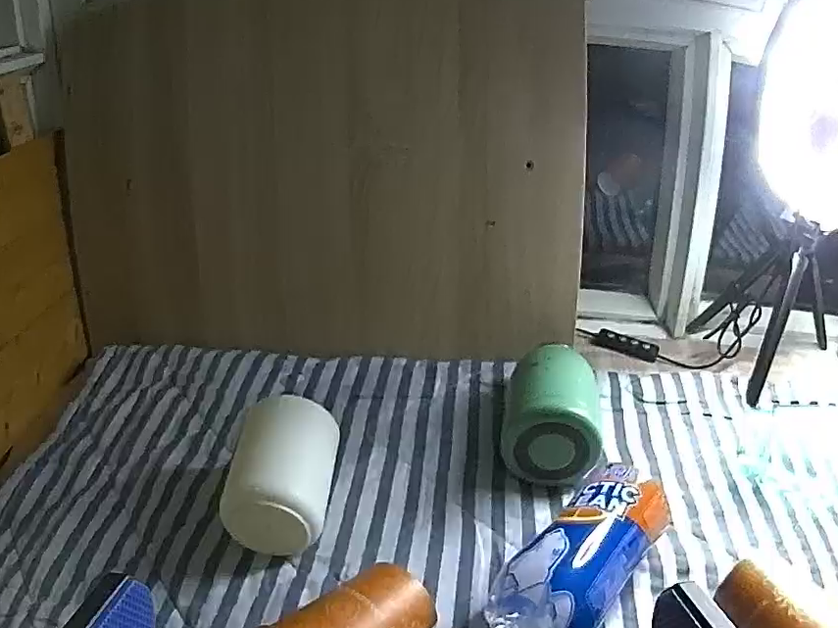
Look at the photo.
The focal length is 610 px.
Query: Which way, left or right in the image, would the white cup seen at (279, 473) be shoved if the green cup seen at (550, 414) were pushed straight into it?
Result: left
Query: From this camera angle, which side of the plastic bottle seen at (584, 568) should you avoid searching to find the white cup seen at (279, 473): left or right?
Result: right
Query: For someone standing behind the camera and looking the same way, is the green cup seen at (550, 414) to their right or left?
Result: right
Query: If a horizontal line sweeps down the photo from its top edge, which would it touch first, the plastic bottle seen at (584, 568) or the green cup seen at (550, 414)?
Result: the green cup
